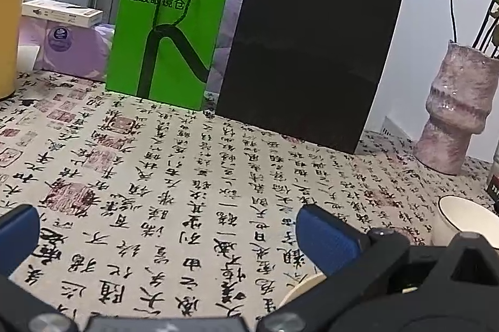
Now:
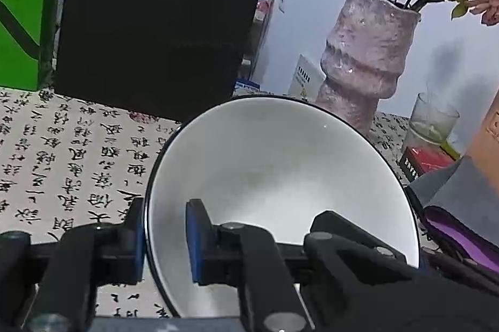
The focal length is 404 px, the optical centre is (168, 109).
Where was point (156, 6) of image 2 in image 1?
[312, 46]
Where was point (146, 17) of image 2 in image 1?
[303, 54]
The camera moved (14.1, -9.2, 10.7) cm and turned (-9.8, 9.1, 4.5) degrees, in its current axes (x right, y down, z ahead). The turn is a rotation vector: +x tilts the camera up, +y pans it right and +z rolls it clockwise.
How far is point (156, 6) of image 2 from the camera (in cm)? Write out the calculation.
Same point in image 1: (312, 46)
Lens distortion: too large to triangulate
Estimated depth: about 53.2 cm
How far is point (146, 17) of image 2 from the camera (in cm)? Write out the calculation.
Same point in image 1: (303, 54)
Lens distortion: too large to triangulate
Estimated depth: about 54.0 cm
